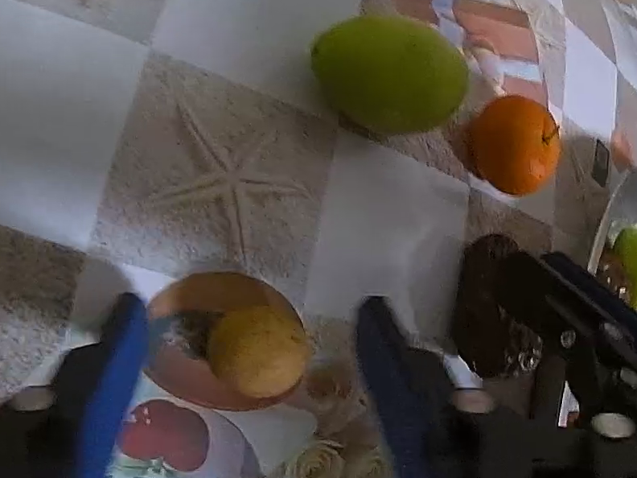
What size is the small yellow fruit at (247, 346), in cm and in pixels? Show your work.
Physical size: about 2.6 cm
Edges: (211, 331), (304, 369)
Apparent size = sqrt((304 - 211)^2 + (369 - 331)^2) = 100 px
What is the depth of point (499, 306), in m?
0.153
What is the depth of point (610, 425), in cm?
6.3
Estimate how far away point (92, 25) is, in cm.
13.4
